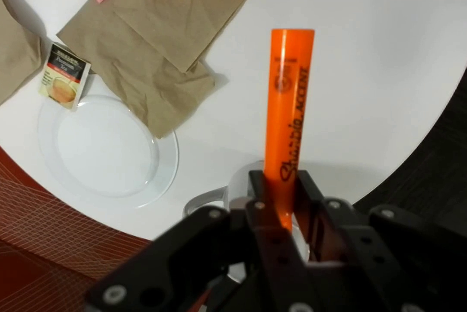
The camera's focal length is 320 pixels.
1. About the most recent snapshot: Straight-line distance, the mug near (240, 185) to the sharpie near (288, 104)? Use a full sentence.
The distance separating the mug near (240, 185) and the sharpie near (288, 104) is roughly 21.5 centimeters.
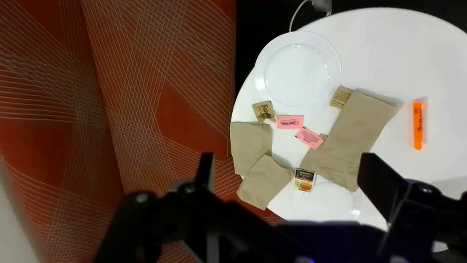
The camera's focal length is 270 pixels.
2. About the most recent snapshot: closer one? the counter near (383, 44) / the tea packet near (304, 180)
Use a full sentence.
Comparing the counter near (383, 44) and the tea packet near (304, 180), the smaller distance from the camera belongs to the counter.
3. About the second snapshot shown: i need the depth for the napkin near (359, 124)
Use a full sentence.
Looking through the camera, the napkin near (359, 124) is about 61.4 centimeters away.
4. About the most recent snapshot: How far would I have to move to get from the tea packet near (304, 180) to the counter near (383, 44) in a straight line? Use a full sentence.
Between the tea packet near (304, 180) and the counter near (383, 44), the distance is 36.2 centimeters.
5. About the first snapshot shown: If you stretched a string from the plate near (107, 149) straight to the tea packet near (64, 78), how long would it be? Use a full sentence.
distance from the plate near (107, 149) to the tea packet near (64, 78) is roughly 9.7 centimeters
